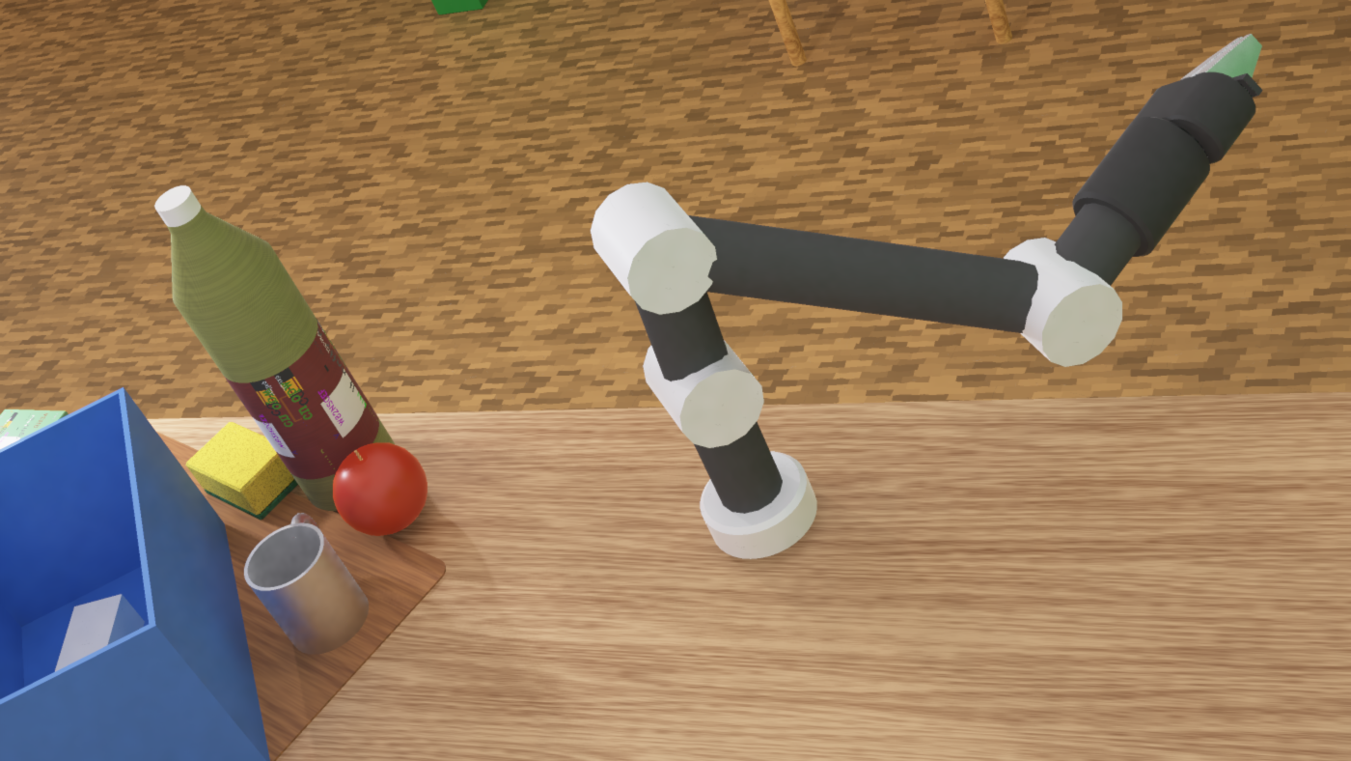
### How far does the sponge @ (242, 470) lie from the point of view of this shot?
1.60 m.

### The mug @ (313, 597) is how far from the camera?
1.42 m.

### Please estimate how far the sponge @ (242, 470) lies from the mug @ (313, 597).
0.22 m.

### Quick one: depth of the bottle @ (267, 345)?
1.46 m.

### The spot at (1132, 201) closer than the spot at (298, 440)? Yes or no?
Yes.

### So how far away from us is the spot at (190, 522) in this picture?
1.51 m.

### Tell me the distance from the camera to the spot at (56, 402).
3.37 m.

